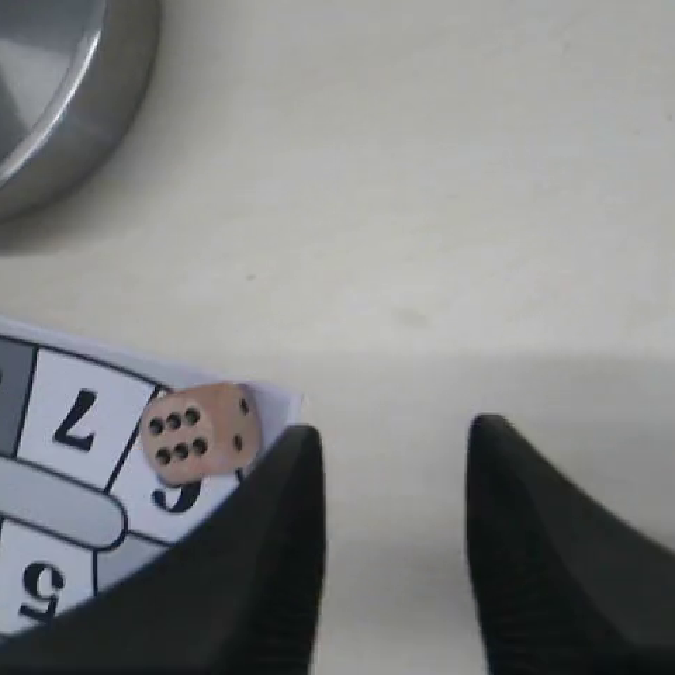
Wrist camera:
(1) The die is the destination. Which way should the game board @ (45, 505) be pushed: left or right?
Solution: Right.
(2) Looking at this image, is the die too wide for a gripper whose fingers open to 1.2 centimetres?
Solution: Yes.
